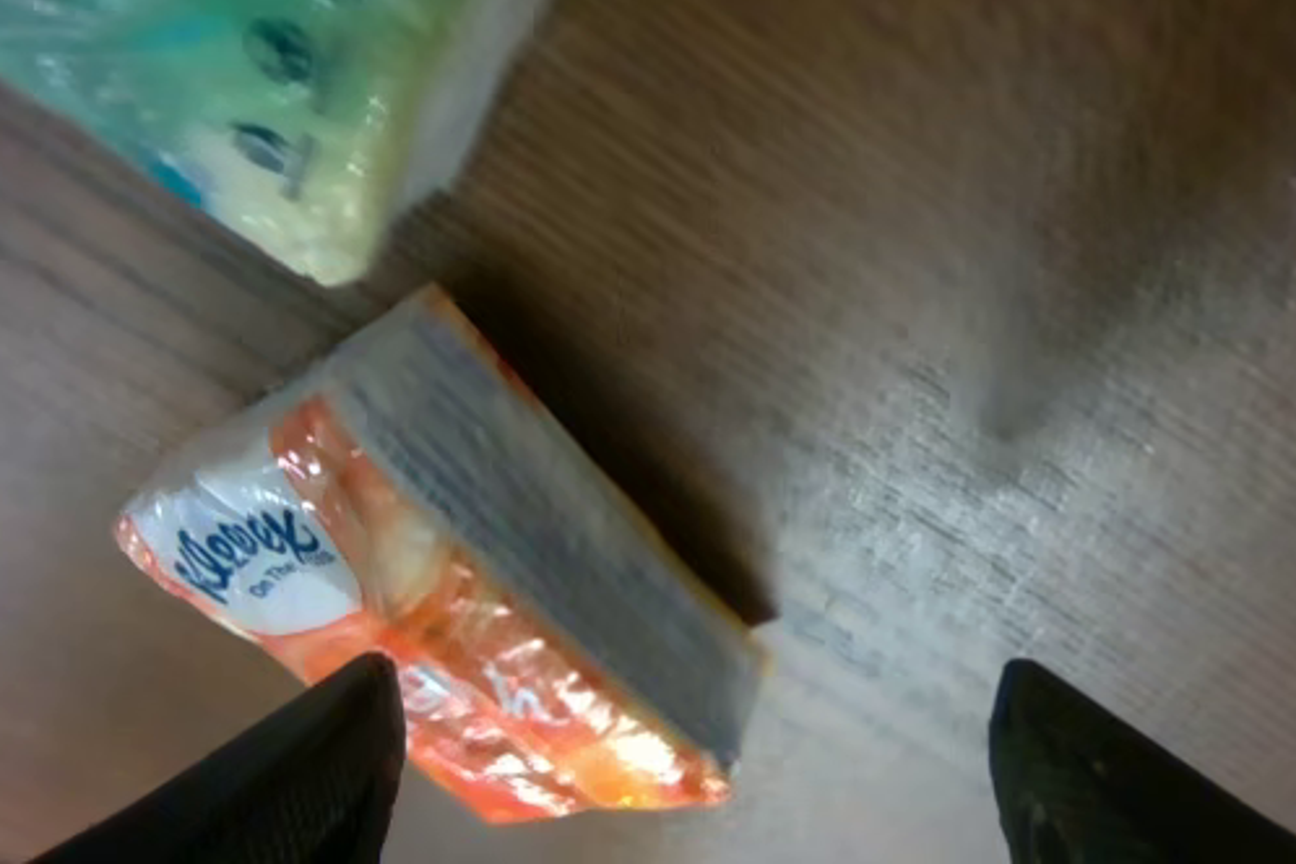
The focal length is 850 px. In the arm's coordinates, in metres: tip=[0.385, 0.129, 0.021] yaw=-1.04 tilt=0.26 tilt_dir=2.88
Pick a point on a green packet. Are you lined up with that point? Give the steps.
Green packet: pixel (261, 58)
Going straight down, the gripper lands at: (730, 532)
Offset right in the picture ≈ -0.030 m
Offset up in the picture ≈ 0.069 m
Picture right, in the arm's axes = (cos(yaw), sin(yaw)) = (cos(-1.04), sin(-1.04)) = (0.506, -0.862)
Picture up, in the arm's axes = (-sin(yaw), cos(yaw)) = (0.862, 0.506)
Move = offset right × picture right + offset up × picture up = -0.030 × (0.506, -0.862) + 0.069 × (0.862, 0.506) = (0.044, 0.061) m
Target = tip + move = (0.385, 0.129) + (0.044, 0.061) = (0.429, 0.190) m
Distance to move = √(0.044² + 0.061²) = 0.075 m
Lined up (within 0.02 m)? 0.075 ≥ 0.02, so no
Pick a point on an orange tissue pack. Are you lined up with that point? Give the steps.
Orange tissue pack: pixel (480, 615)
Going straight down, the gripper lands at: (730, 532)
Offset right in the picture ≈ -0.024 m
Offset up in the picture ≈ 0.011 m, ignoring height (the point only appears below the landing spot because of the viewpoint)
Picture right, in the arm's axes = (cos(yaw), sin(yaw)) = (cos(-1.04), sin(-1.04)) = (0.506, -0.862)
Picture up, in the arm's axes = (-sin(yaw), cos(yaw)) = (0.862, 0.506)
Move = offset right × picture right + offset up × picture up = -0.024 × (0.506, -0.862) + 0.011 × (0.862, 0.506) = (-0.003, 0.026) m
Target = tip + move = (0.385, 0.129) + (-0.003, 0.026) = (0.382, 0.155) m
Distance to move = √((-0.003)² + 0.026²) = 0.026 m
Lined up (within 0.02 m)? 0.026 ≥ 0.02, so no
